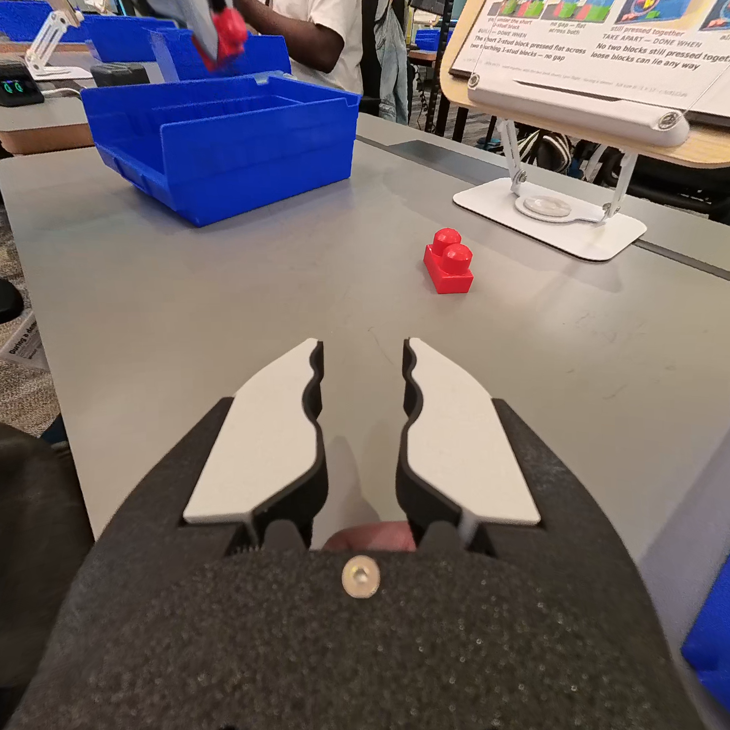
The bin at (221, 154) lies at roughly 0.334 meters from the camera.
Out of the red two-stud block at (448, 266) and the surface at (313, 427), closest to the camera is the surface at (313, 427).
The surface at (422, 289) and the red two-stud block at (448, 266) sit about 0.033 meters from each other.
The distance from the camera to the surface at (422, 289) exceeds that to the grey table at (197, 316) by 0.041 meters.
